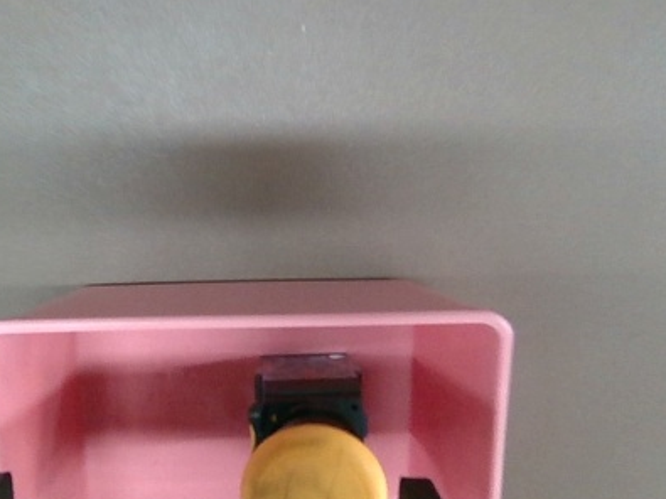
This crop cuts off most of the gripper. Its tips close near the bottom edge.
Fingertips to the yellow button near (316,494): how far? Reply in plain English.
2.7 centimeters away.
